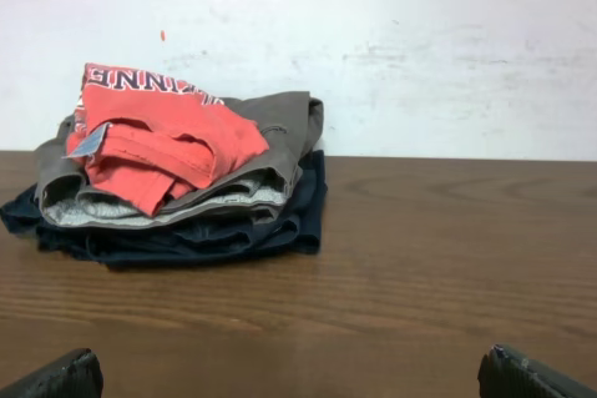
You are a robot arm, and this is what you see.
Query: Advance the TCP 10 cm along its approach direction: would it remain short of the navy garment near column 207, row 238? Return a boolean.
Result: true
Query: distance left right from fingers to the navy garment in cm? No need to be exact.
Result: left by 7 cm
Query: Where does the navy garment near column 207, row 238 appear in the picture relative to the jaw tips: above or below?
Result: above
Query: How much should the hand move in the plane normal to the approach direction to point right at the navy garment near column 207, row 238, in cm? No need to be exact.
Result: left by 7 cm; down by 9 cm
